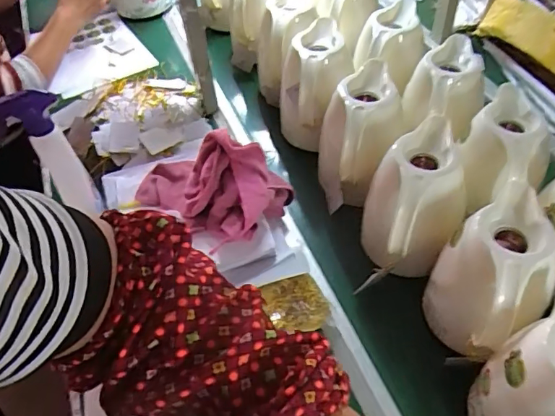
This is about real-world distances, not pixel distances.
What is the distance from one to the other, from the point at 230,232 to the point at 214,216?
0.033 metres

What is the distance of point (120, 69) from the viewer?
105.7cm

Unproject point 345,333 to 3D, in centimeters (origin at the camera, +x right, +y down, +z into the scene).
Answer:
(9.5, 17.5, 67.9)

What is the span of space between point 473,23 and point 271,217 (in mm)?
768

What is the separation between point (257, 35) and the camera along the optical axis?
0.926m

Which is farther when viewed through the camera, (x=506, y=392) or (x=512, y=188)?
(x=512, y=188)

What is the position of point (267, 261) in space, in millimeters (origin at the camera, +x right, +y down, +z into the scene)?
(-13, 69, 634)

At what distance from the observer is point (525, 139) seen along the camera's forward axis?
63.5 centimetres

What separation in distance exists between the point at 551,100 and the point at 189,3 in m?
0.714

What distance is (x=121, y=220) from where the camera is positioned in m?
0.354

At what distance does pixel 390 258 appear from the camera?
2.194ft

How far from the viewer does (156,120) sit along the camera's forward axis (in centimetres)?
89.6

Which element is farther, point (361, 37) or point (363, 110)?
point (361, 37)

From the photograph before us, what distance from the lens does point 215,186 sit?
2.088ft

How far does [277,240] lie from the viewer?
0.675 meters

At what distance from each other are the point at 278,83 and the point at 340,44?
166 millimetres

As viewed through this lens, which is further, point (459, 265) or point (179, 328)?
point (459, 265)

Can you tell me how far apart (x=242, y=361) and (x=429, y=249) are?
1.503ft

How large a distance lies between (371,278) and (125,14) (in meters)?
0.847

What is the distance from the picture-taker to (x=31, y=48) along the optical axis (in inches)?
45.53

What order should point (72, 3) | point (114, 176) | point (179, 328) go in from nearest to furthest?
1. point (179, 328)
2. point (114, 176)
3. point (72, 3)

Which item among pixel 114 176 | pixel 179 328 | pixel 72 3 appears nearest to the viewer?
pixel 179 328

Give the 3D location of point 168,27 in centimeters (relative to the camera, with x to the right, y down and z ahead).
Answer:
(-24.5, -41.0, 109.9)
